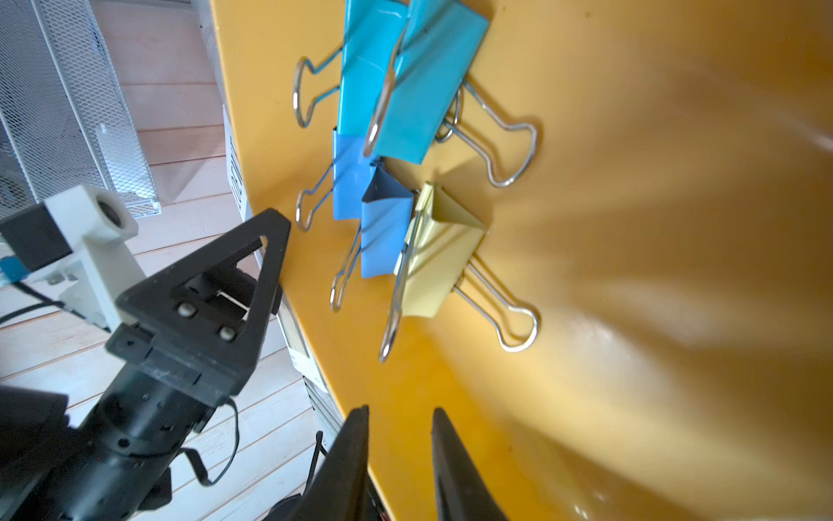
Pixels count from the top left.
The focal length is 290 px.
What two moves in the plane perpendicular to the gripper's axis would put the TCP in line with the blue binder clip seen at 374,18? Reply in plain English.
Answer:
Aligning the claw with the blue binder clip seen at 374,18 in the gripper's own frame takes 1.1 cm left and 11.5 cm up.
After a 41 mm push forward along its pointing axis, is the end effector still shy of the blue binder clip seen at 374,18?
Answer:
Yep.
